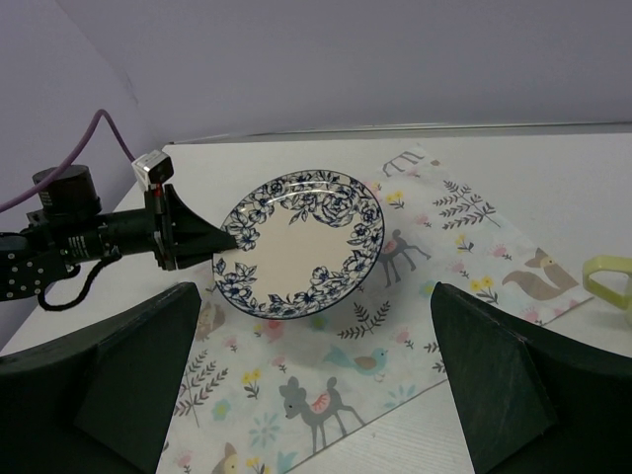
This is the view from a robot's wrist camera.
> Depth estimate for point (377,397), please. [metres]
About 0.424 metres.
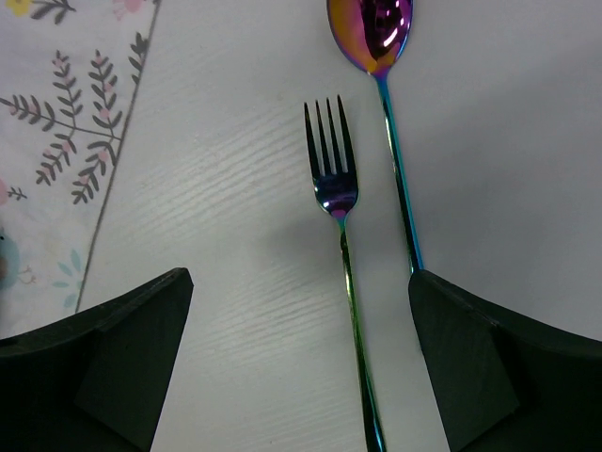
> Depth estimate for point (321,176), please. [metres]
About 0.193 metres.
